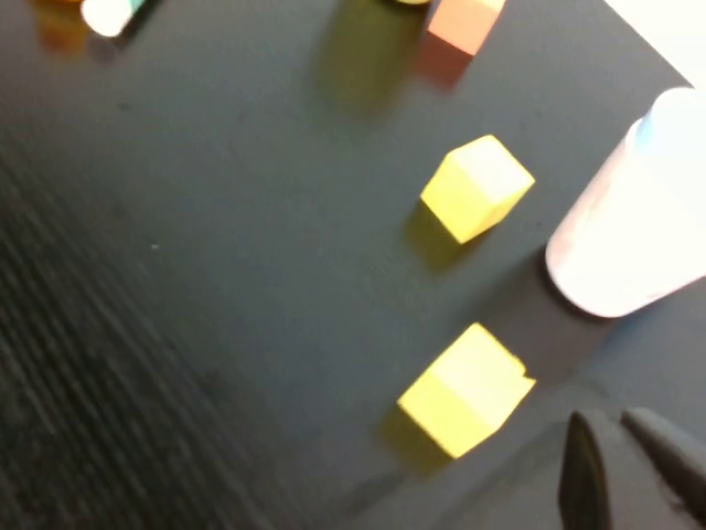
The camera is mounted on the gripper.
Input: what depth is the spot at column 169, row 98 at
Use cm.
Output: 35.1 cm or so.
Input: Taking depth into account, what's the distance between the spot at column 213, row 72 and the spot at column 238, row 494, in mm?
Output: 231 mm
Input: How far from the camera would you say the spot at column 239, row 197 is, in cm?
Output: Roughly 33.4 cm.
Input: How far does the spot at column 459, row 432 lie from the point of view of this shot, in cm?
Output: Maybe 28.6 cm.
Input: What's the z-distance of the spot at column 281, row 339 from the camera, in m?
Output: That's 0.300 m.
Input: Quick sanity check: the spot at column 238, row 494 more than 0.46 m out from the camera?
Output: No
